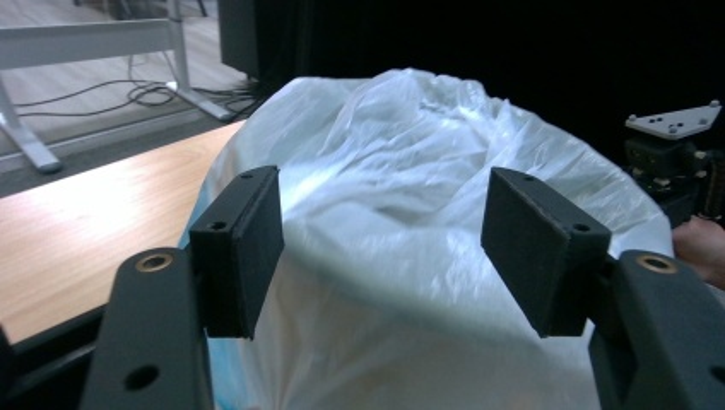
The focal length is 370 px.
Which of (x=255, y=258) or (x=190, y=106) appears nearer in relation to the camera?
(x=255, y=258)

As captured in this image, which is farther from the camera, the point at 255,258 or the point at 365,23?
the point at 365,23

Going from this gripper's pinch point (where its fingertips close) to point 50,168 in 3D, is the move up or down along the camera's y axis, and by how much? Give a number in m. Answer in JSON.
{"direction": "up", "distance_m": 0.129}

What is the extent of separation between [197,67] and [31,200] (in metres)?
2.208

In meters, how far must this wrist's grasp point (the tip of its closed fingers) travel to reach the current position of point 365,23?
1.601

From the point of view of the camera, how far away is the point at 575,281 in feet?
0.253

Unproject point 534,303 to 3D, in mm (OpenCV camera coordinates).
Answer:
(40, 23, 86)

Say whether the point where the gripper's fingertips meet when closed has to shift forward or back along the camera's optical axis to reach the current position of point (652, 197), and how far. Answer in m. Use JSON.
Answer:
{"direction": "forward", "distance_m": 0.220}

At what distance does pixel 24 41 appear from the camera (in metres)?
1.379

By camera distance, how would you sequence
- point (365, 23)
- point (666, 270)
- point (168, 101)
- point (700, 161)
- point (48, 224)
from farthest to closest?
1. point (168, 101)
2. point (365, 23)
3. point (48, 224)
4. point (700, 161)
5. point (666, 270)

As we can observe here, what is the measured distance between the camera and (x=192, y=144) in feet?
1.737

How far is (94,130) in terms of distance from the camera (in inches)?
62.96

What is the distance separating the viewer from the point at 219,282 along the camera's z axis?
3.04 inches

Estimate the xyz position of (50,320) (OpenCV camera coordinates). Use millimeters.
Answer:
(-250, 92, 295)

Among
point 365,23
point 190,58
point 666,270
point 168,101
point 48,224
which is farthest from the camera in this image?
point 190,58

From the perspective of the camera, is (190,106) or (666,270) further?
(190,106)

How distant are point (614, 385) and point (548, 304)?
0.019 metres

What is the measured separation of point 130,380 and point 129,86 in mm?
2374

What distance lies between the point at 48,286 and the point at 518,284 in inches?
15.23

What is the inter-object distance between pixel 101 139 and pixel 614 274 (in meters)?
1.927

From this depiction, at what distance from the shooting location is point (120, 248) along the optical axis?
0.362 metres

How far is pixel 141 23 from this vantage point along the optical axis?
1646mm

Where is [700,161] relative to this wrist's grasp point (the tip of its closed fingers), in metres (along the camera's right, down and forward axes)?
(0.279, -0.032, 0.201)

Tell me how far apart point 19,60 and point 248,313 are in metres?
1.909

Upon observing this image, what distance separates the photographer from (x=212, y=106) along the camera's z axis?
74.76 inches

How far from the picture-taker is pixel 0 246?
34.2cm

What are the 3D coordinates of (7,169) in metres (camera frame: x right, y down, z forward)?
(-1.277, -0.127, 1.327)
